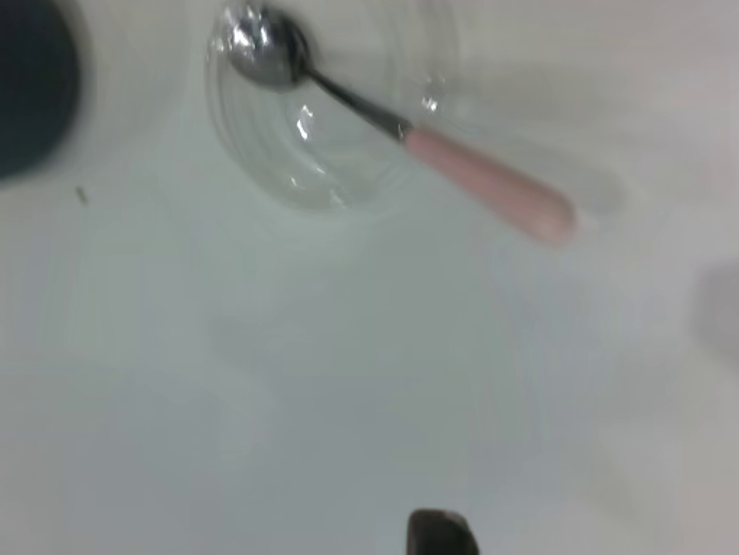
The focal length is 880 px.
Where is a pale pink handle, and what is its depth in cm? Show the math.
Position in the image: (490, 187)
Edge pixels: (481, 200), (500, 164)
Size in pixels = √((500 − 481)² + (200 − 164)²) = 41 px
Actual size ≈ 1.2 cm
Distance from the camera = focal length × actual size / size in pixels = 880 × 1.2 / 41 = 25.8 cm
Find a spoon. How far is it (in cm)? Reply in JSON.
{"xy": [268, 45], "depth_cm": 30.8}
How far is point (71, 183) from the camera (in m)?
0.377
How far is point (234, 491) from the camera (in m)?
0.370
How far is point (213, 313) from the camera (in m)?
0.352
